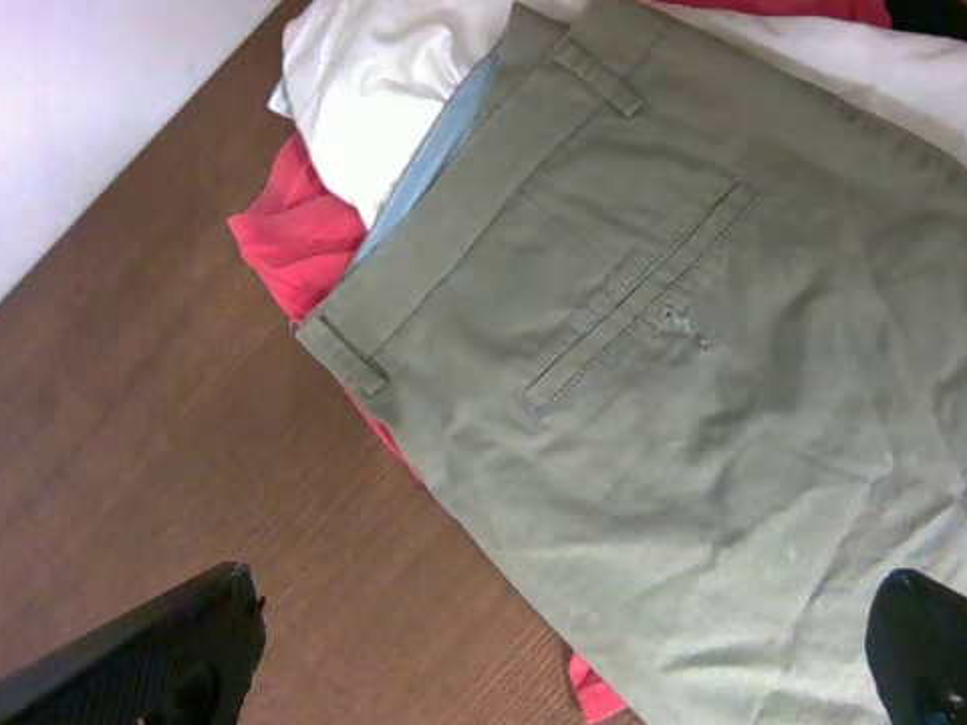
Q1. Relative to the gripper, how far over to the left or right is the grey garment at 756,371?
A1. Right by 7.7 centimeters.

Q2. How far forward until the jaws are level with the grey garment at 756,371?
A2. 16.9 centimeters.

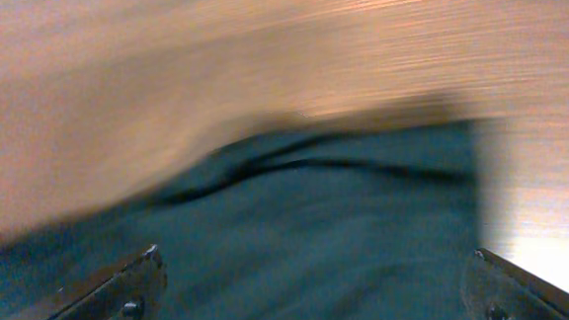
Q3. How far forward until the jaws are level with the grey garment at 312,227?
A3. 12.5 centimeters.

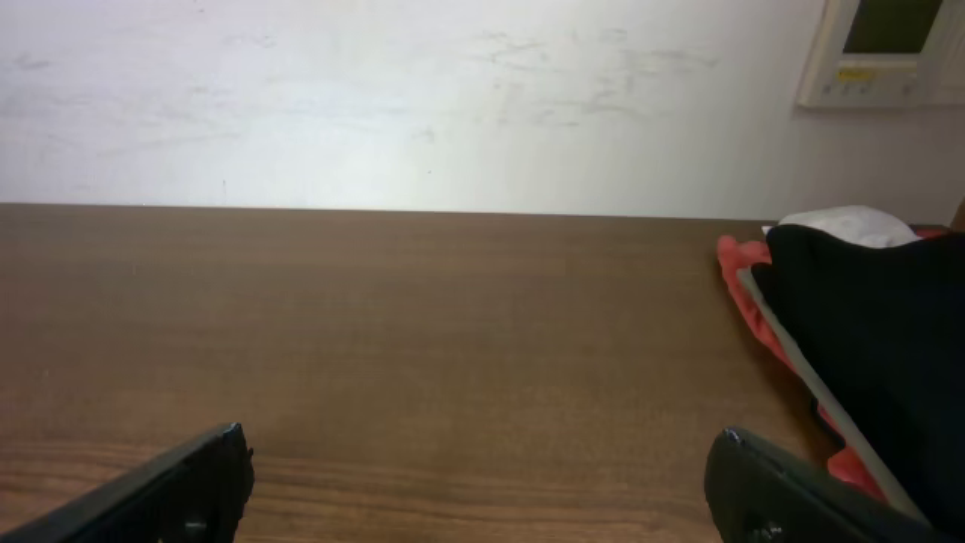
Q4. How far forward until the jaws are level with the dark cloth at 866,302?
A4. 26.0 centimeters.

